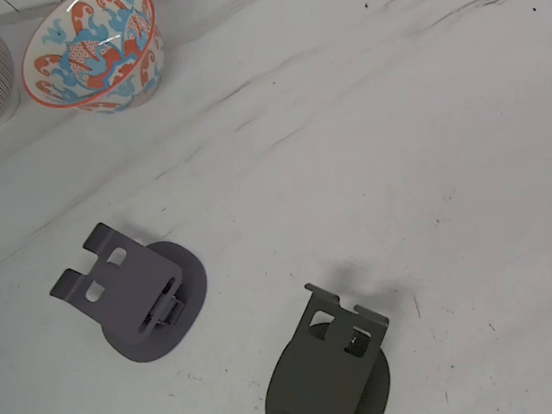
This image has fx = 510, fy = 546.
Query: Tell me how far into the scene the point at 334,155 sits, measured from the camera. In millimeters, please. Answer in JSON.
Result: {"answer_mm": 412}
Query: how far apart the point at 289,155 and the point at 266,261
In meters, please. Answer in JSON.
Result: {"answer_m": 0.083}
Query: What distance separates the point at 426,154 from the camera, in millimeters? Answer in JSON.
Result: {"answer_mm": 376}
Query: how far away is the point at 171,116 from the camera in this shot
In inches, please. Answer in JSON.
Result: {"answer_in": 19.8}
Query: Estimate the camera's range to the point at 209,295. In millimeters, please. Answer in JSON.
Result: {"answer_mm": 413}
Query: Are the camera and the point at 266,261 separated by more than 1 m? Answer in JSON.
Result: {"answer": false}
